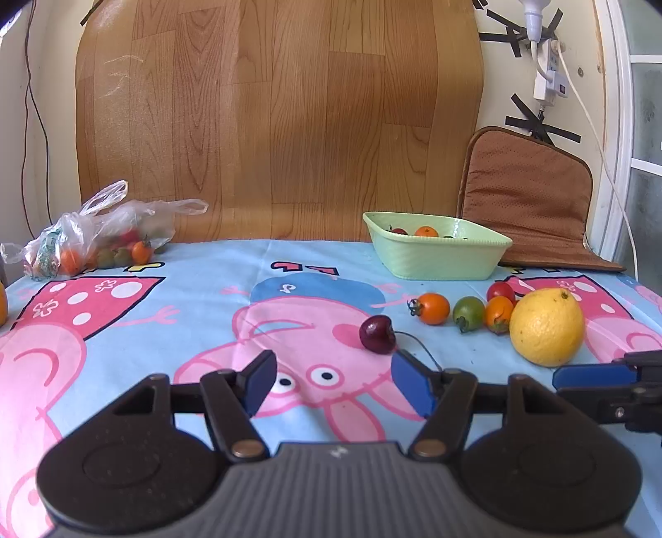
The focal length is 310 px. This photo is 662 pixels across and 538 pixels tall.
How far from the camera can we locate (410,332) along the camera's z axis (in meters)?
0.25

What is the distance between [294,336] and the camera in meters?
0.24

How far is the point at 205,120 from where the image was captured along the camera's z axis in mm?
429

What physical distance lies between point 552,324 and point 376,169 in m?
0.40

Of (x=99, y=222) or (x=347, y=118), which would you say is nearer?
(x=99, y=222)

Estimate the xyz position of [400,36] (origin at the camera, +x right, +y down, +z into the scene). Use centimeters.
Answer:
(10.2, -41.1, 38.0)

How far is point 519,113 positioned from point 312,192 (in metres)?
0.45

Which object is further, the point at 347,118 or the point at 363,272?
the point at 347,118

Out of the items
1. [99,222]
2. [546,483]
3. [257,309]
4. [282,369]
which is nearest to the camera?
[546,483]

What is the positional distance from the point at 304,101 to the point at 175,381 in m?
0.44

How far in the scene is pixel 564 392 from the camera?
113 millimetres

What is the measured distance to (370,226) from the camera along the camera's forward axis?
1.232ft

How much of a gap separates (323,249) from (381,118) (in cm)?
24.1

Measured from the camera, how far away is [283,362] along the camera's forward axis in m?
0.21

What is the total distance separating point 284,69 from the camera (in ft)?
1.32

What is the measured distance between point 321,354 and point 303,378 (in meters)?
0.03

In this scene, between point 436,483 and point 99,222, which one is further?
point 99,222

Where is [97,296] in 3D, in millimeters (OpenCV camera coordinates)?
(-271, 13, 268)

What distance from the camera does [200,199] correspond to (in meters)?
0.46

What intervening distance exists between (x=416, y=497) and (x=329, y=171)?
0.51 m

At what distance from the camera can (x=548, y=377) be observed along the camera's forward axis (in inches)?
7.43

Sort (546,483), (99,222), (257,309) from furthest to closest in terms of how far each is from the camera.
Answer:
(99,222)
(257,309)
(546,483)

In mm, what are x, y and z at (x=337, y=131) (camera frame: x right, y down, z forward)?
(-2, -249, 458)
